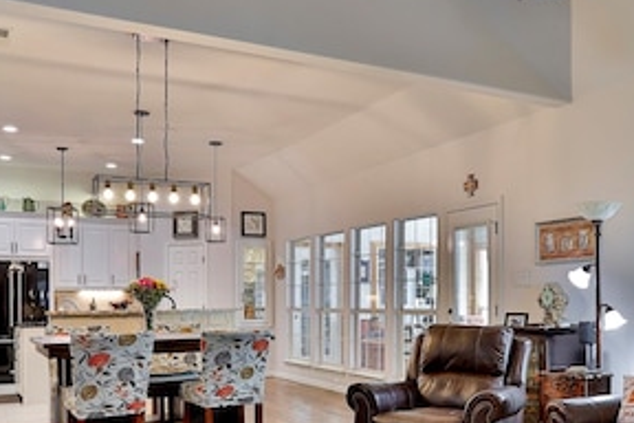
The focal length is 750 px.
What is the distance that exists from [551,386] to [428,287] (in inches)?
118

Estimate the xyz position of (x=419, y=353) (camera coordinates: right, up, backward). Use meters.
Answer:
(0.73, -1.00, -5.20)

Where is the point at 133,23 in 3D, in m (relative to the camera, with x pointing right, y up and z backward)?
(-0.99, 1.02, -4.53)

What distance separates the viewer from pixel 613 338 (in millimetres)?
5413

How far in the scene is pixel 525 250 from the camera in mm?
6455

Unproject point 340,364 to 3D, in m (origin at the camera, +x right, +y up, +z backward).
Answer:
(0.32, -2.03, -9.83)

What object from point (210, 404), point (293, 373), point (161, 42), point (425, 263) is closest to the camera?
point (210, 404)

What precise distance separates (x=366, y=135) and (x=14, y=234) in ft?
17.8

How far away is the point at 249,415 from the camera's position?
7.58m

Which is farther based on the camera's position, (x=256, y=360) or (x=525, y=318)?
(x=525, y=318)

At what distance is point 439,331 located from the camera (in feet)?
17.0

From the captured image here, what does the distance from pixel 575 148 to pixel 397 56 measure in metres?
1.77

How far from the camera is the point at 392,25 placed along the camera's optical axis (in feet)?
17.3

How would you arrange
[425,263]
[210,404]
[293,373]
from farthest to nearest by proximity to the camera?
[293,373]
[425,263]
[210,404]

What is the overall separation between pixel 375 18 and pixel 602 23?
5.48ft

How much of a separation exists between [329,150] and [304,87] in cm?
210

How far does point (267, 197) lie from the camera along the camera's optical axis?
39.3 feet

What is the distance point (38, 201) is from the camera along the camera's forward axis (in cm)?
1170

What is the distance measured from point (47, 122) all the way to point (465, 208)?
15.3ft

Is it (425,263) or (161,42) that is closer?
(161,42)

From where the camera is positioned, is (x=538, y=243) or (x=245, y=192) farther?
(x=245, y=192)

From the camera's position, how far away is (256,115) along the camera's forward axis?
8517 mm
